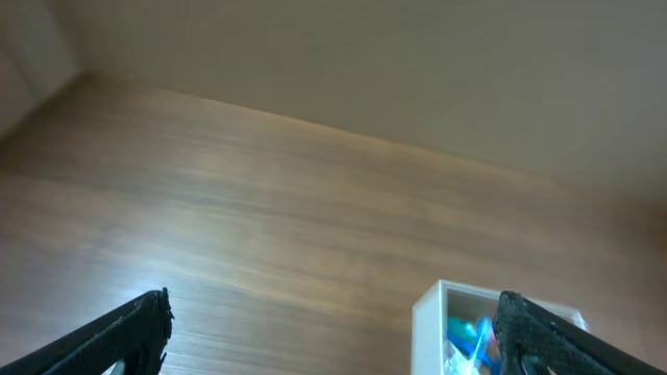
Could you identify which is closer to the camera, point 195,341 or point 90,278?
point 195,341

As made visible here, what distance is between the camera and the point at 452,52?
1.822ft

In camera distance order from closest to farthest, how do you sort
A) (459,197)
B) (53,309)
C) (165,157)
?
(53,309)
(165,157)
(459,197)

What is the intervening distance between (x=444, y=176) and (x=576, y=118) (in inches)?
9.89

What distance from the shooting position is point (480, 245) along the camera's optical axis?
597 mm

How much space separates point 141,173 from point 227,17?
0.311m

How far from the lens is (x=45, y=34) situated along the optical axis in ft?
2.075

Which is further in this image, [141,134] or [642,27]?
[141,134]

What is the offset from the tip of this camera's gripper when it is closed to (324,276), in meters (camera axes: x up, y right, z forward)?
(-0.102, -0.014, 0.425)

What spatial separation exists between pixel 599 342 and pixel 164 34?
749mm

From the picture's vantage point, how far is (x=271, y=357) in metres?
0.439

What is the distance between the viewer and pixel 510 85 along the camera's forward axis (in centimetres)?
58.2

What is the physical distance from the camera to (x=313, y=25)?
56.5cm

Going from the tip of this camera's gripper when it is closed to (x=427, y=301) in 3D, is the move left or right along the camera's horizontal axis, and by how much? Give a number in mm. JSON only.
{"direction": "right", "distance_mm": 128}

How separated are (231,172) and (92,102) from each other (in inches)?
13.34

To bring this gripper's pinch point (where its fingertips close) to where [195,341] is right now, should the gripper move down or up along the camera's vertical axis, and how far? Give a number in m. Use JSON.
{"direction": "down", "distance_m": 0.166}

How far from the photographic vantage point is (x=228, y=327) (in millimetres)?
455

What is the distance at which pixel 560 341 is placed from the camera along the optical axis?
6.8 cm

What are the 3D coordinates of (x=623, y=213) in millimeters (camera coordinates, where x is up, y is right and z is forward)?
(-51, 604, 699)

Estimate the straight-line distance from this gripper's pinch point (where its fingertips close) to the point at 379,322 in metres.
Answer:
0.430

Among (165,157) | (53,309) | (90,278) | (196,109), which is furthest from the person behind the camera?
(196,109)

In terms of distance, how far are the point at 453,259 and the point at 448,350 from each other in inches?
6.41

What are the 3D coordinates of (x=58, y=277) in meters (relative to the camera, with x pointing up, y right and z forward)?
(-0.123, -0.381, 0.462)

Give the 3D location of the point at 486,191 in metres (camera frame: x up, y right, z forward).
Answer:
(-0.005, 0.306, 0.680)

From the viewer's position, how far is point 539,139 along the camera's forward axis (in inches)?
25.64

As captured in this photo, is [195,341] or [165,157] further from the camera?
[165,157]

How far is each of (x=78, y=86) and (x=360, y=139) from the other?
0.599 m
